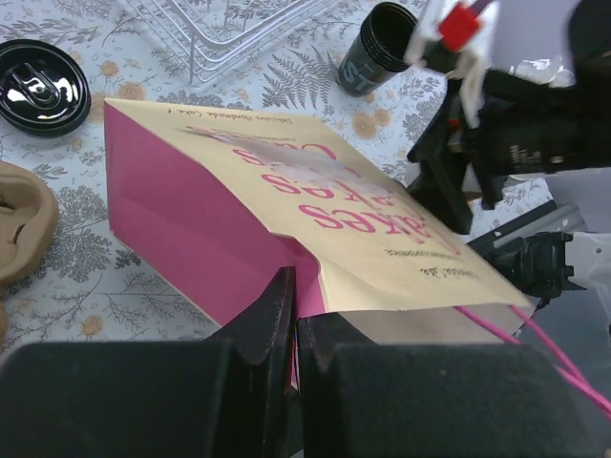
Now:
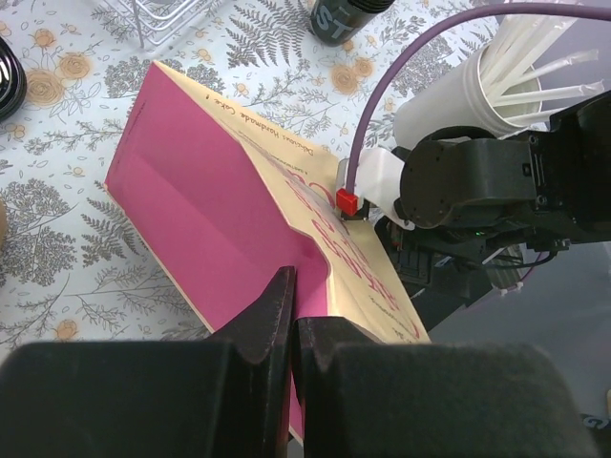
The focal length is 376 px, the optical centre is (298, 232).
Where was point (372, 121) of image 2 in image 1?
[386, 165]
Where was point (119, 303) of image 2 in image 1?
[143, 306]
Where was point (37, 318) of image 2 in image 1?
[68, 311]
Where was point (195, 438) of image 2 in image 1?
on the gripper
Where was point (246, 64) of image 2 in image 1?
[278, 105]
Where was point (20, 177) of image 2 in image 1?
[72, 183]
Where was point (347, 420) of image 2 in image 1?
on the gripper
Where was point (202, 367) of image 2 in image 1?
on the gripper
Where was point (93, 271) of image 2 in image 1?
[123, 273]
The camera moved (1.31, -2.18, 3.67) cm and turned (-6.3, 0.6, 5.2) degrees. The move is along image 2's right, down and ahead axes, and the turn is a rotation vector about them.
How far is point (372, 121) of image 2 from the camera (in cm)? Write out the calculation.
Same point in image 1: (386, 165)
Lens distortion: small
With the camera's turn undone = (386, 165) rotated by (6.3, -0.6, -5.2) degrees = (376, 114)
Parallax in y = 114 - 121 = -7 px, too small to triangulate
Estimated depth: about 53.6 cm
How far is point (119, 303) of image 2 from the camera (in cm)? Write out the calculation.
Same point in image 1: (143, 306)
Lens distortion: small
With the camera's turn undone = (143, 306) rotated by (6.3, -0.6, -5.2) degrees = (147, 278)
Parallax in x = 147 - 119 = 28 px
Pixels from centre = 147 - 298 = -151 px
Depth = (focal length * move right - pixels from centre * move ahead) / parallax = (376 * 1.31 - (-151) * 3.67) / 28 = (492.56 - (-554.17)) / 28 = 1046.73 / 28 = 37.4 cm
